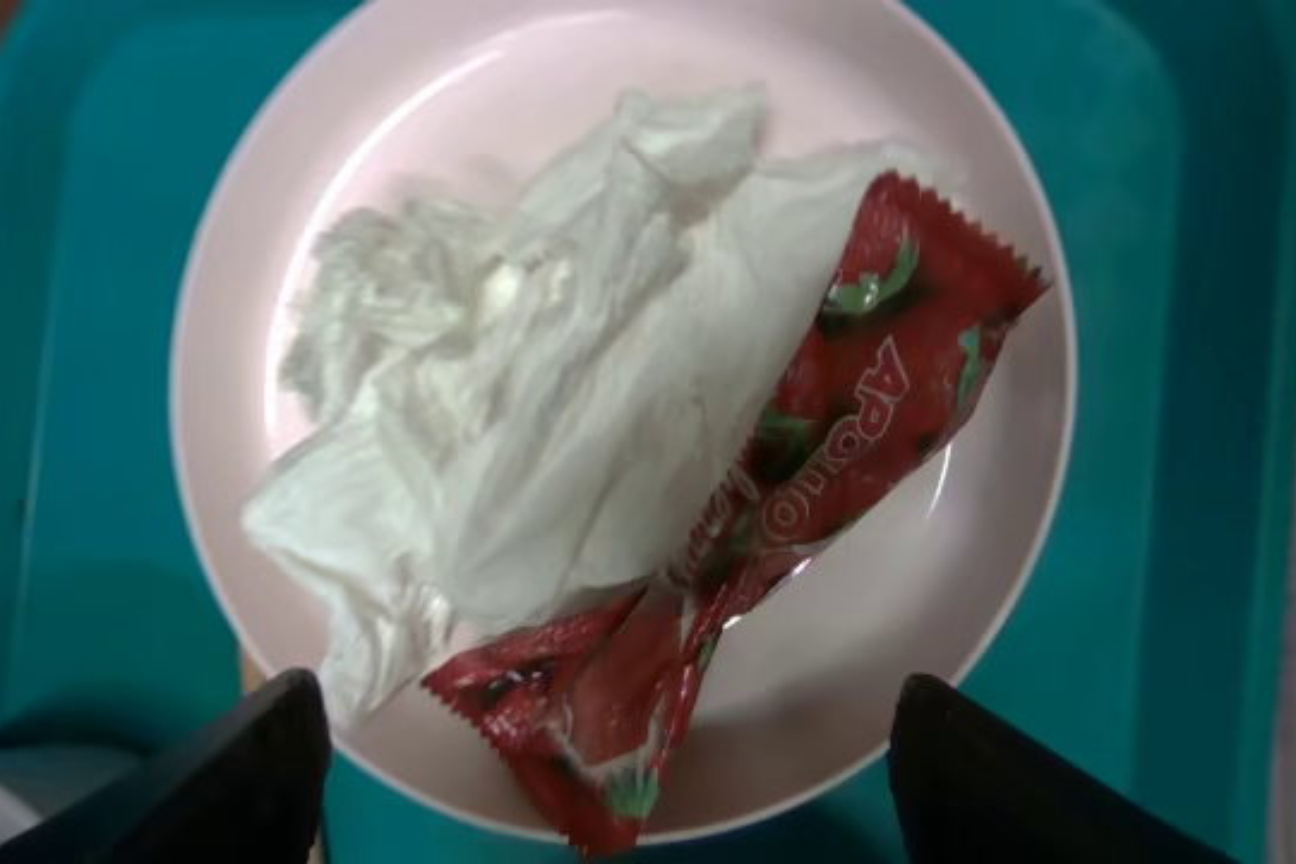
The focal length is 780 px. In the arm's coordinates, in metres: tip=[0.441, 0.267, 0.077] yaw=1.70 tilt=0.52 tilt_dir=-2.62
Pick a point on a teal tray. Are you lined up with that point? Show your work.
Teal tray: at (1158, 92)
Where the gripper would land: (656, 640)
Error right in the picture: about 0.093 m
Error up in the picture: about 0.103 m
Picture right, in the arm's axes = (cos(yaw), sin(yaw)) = (cos(1.70), sin(1.70)) = (-0.129, 0.992)
Picture up, in the arm's axes = (-sin(yaw), cos(yaw)) = (-0.992, -0.129)
Move = error right * picture right + error up * picture up = 0.093 * (-0.129, 0.992) + 0.103 * (-0.992, -0.129) = (-0.114, 0.079) m
New position = tip + move = (0.441, 0.267) + (-0.114, 0.079) = (0.327, 0.346) m
Distance to move = sqrt((-0.114)^2 + 0.079^2) = 0.139 m
Lined up (within 0.02 m)? 0.139 >= 0.02, so no
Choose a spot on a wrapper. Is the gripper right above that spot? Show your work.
Wrapper: at (577, 692)
Where the gripper would land: (656, 640)
Error right in the picture: about -0.016 m
Error up in the picture: about -0.012 m
Picture right, in the arm's axes = (cos(yaw), sin(yaw)) = (cos(1.70), sin(1.70)) = (-0.129, 0.992)
Picture up, in the arm's axes = (-sin(yaw), cos(yaw)) = (-0.992, -0.129)
Move = error right * picture right + error up * picture up = -0.016 * (-0.129, 0.992) + (-0.012) * (-0.992, -0.129) = (0.014, -0.014) m
New position = tip + move = (0.441, 0.267) + (0.014, -0.014) = (0.455, 0.253) m
Distance to move = sqrt(0.014^2 + (-0.014)^2) = 0.01980 m
Lined up (within 0.02 m)? 0.01980 < 0.02, so yes
